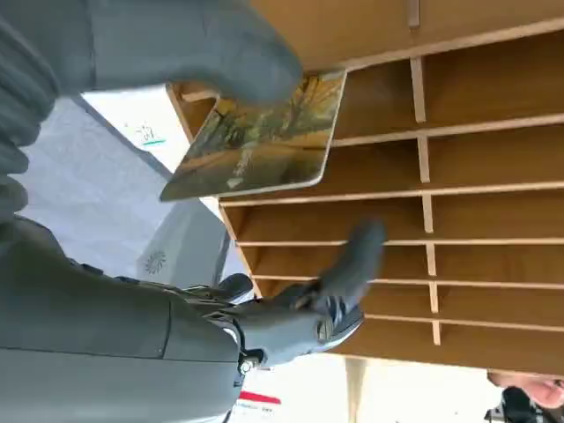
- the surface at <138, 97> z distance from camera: 0.23 metres.
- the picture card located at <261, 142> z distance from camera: 0.12 metres.
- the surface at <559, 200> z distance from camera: 0.15 metres.
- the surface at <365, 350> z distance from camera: 0.22 metres.
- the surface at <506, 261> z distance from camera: 0.17 metres.
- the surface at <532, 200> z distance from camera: 0.16 metres.
